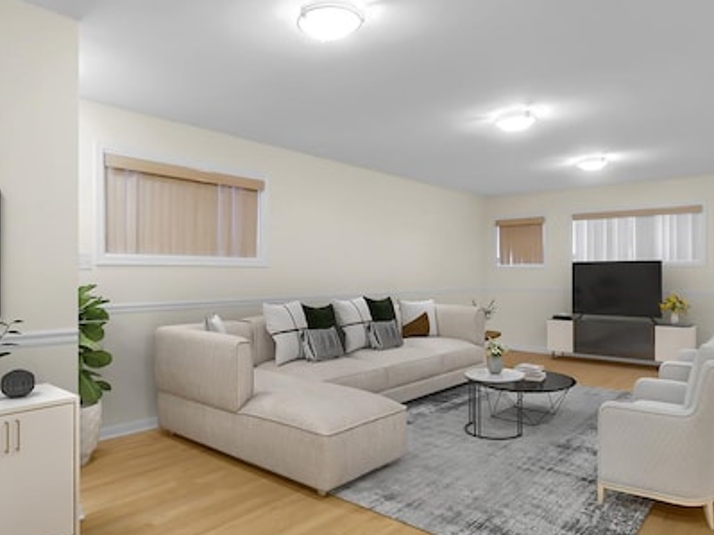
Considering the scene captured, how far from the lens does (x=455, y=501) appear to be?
2956mm

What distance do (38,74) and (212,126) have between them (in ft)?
6.60

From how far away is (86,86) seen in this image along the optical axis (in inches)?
137

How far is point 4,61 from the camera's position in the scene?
2.39m

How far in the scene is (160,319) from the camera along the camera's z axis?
417 cm

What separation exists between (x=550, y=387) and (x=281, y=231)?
2.79 meters

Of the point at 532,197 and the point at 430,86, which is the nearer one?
the point at 430,86

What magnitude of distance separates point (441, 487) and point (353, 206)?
12.4 ft

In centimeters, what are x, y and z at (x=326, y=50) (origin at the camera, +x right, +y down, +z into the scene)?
(-19, -127, 311)

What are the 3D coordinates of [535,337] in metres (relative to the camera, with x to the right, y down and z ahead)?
(2.71, 1.08, 8.53)

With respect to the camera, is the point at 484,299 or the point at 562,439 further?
the point at 484,299

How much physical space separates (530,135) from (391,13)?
2.79 m

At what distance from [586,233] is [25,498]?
786cm

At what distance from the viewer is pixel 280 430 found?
3.09 metres

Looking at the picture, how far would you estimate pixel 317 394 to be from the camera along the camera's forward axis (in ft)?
11.1

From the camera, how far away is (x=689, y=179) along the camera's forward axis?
24.1 ft

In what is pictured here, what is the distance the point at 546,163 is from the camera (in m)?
6.38

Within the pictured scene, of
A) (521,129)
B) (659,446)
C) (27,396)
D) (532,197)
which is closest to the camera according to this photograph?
(27,396)

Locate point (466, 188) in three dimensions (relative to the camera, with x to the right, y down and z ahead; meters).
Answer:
(1.59, -1.18, 8.19)

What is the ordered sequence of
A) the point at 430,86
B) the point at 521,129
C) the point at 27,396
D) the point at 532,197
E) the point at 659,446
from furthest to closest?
the point at 532,197
the point at 521,129
the point at 430,86
the point at 659,446
the point at 27,396

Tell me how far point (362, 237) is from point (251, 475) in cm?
367

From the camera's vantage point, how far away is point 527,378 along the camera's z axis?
4.27 meters

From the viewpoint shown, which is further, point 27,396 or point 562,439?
point 562,439
